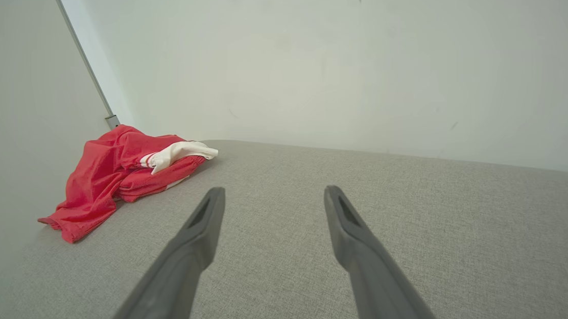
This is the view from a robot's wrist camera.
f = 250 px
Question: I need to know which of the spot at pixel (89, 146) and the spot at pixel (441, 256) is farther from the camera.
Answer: The spot at pixel (89, 146)

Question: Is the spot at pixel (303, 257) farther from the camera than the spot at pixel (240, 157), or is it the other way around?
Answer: The spot at pixel (240, 157)

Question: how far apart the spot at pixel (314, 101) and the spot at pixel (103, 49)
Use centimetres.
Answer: 87.3 cm

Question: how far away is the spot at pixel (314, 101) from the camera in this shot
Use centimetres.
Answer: 58.5 cm

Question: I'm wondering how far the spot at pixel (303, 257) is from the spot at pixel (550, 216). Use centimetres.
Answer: 23.9 cm

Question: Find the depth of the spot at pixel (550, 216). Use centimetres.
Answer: 22.6 cm

